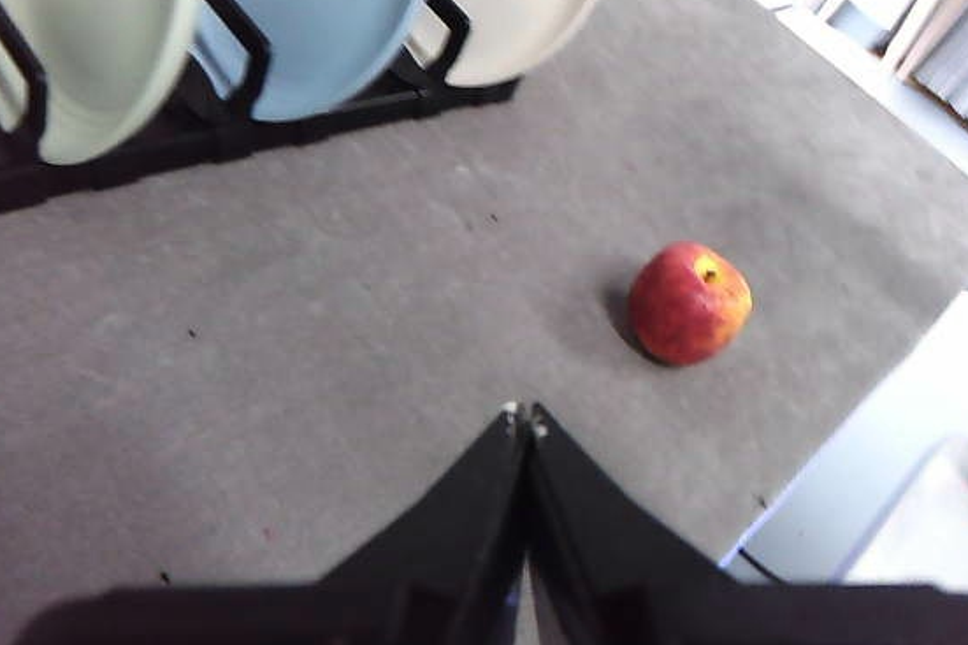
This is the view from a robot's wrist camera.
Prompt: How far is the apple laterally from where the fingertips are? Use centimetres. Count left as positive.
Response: -9.7

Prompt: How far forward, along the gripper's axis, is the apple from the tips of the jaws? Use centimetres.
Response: 31.9

